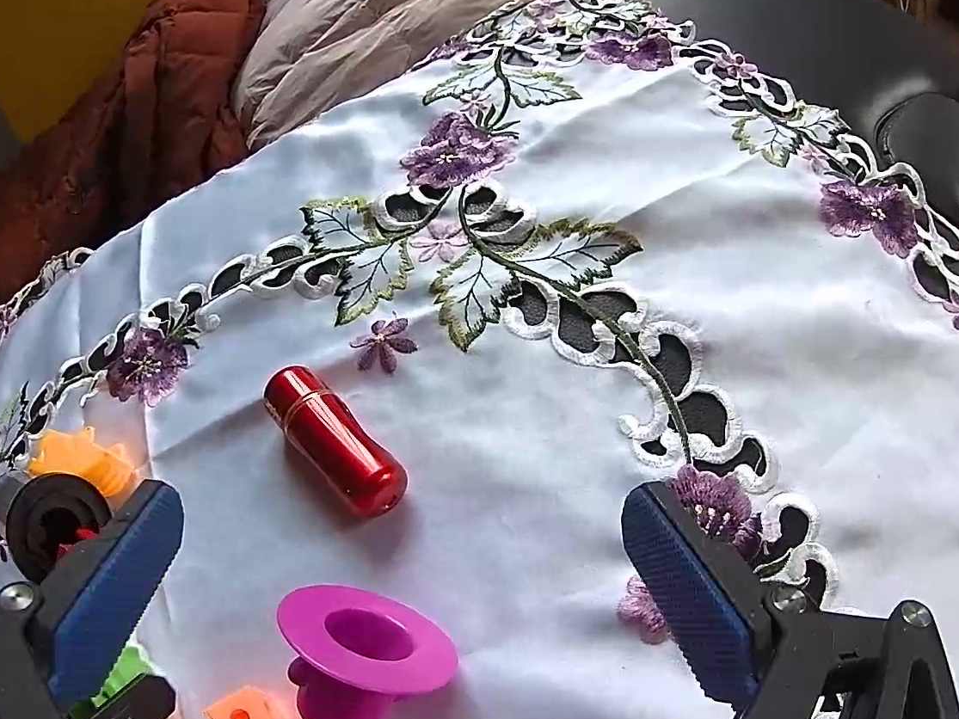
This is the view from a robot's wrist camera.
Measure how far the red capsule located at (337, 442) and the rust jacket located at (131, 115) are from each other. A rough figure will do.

0.50 metres

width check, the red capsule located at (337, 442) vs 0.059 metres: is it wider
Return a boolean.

False

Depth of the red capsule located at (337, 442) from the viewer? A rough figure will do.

0.19 metres

